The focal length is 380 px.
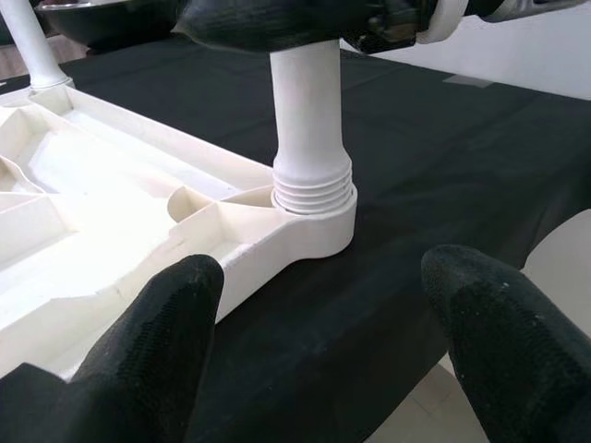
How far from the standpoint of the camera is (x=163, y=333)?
0.223 ft

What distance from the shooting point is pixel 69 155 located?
34.6 cm

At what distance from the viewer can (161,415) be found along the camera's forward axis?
0.06 m

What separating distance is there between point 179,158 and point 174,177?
0.197 ft

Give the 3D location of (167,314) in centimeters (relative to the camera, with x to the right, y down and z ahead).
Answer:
(-2.5, 1.8, 7.1)

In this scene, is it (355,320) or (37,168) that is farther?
(37,168)

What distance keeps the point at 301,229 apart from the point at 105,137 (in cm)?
27.5

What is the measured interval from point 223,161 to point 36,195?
0.429 feet

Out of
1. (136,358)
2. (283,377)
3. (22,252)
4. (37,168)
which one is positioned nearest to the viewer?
(136,358)

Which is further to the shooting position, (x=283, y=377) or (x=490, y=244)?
(x=490, y=244)

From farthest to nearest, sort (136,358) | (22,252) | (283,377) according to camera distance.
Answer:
(22,252) > (283,377) > (136,358)

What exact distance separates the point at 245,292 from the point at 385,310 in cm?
8.2

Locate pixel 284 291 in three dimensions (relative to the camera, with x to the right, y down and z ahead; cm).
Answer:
(-0.9, 4.3, 23.2)

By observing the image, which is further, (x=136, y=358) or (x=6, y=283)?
(x=6, y=283)

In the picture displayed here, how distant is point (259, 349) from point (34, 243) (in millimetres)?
179

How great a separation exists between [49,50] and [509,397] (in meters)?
0.56

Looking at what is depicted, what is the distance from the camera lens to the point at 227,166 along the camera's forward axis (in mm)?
288

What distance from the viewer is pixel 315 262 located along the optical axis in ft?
0.82

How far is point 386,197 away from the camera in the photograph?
0.31 metres

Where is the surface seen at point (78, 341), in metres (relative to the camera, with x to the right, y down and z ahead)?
(-0.113, 0.062, 0.191)

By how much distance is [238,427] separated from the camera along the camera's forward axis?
0.556 feet

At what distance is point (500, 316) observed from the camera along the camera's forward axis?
0.07m

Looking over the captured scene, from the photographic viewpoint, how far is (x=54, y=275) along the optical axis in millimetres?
226
